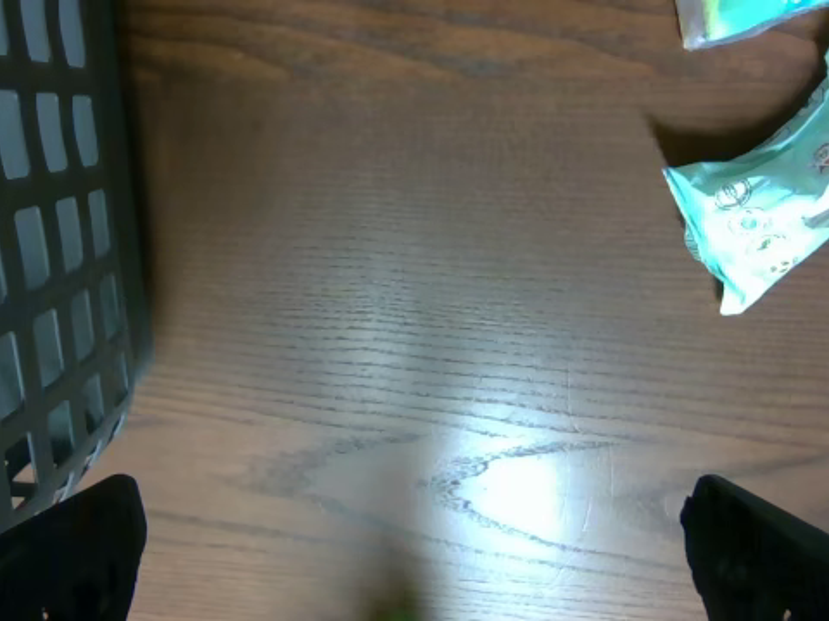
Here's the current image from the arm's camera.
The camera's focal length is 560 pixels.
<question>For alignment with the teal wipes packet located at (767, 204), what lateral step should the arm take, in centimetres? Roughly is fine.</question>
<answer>Approximately 14 centimetres right.</answer>
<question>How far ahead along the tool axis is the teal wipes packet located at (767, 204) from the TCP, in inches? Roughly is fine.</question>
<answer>Roughly 6 inches ahead of the tips.</answer>
